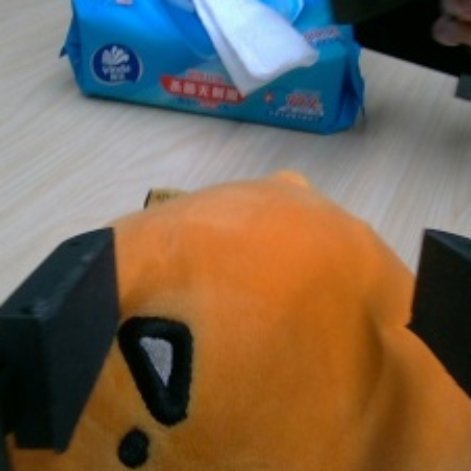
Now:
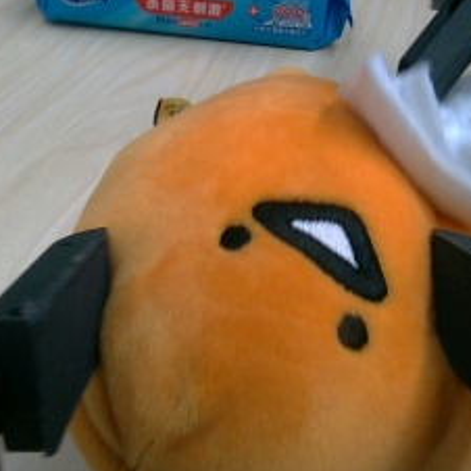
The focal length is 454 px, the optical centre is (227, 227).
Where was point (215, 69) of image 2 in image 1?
[227, 149]
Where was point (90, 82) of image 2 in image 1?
[109, 156]
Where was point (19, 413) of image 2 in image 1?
on the gripper
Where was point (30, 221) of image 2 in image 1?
hidden
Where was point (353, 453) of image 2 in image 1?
out of view
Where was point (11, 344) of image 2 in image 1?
on the gripper
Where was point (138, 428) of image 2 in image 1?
out of view
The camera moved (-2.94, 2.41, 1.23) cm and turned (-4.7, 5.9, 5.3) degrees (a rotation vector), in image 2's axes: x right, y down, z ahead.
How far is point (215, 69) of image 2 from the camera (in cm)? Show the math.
Same point in image 1: (227, 149)
Lens distortion: small
Without the rotation = (227, 149) rotated by (4.7, -5.9, -5.3) degrees = (171, 112)
Shift in x = 171 − 215 = -44 px
Pixels from centre = 171 − 227 = -56 px
Depth = (focal length × move right − pixels from centre × move ahead) / shift = (454 × (-2.94) − (-56) × 1.23) / (-44) = (-1334.76 − (-68.88)) / (-44) = -1265.88 / (-44) = 28.8 cm
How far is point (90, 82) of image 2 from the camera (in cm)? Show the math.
Same point in image 1: (109, 156)
Lens distortion: small
Without the rotation = (109, 156) rotated by (4.7, -5.9, -5.3) degrees = (47, 128)
Shift in y = 128 − 82 = 46 px
Pixels from centre = 128 − 227 = -99 px
Depth = (focal length × move down − pixels from centre × move ahead) / shift = (454 × 2.41 − (-99) × 1.23) / 46 = (1094.14 − (-121.77)) / 46 = 1215.91 / 46 = 26.4 cm
